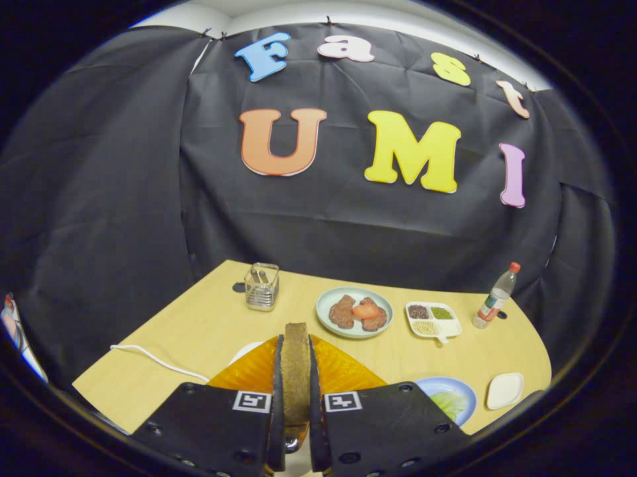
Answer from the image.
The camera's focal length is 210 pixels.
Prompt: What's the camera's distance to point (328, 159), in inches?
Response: About 26.9 inches.

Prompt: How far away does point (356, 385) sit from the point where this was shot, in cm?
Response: About 7.7 centimetres.

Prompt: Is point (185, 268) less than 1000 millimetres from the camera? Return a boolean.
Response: True

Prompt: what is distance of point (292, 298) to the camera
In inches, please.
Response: About 22.7 inches.

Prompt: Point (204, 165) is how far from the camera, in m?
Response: About 0.670 metres.

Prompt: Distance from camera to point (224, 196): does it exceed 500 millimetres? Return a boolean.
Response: True

